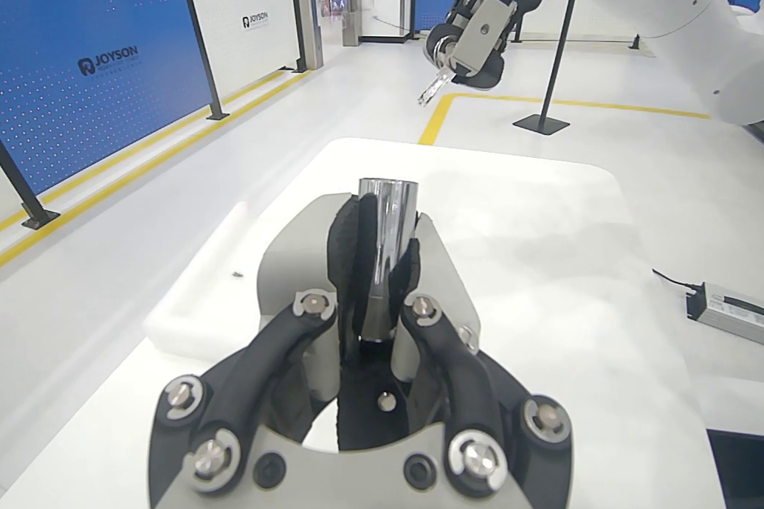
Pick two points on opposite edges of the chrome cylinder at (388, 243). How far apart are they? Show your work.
Physical size: about 4.9 cm
Edges: (388, 178), (388, 338)
Size in the image = 338 - 178 = 160 px
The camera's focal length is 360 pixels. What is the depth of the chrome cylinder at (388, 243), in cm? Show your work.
Distance from the camera = focal length * physical size / size in the image = 360 * 4.9 / 160 = 11.0 cm
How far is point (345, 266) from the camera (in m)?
0.102
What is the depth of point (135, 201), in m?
1.914
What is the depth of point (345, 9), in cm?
465.4
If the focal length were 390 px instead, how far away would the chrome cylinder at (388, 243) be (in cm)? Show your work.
Distance from the camera = focal length * physical size / size in the image = 390 * 4.9 / 160 = 11.9 cm
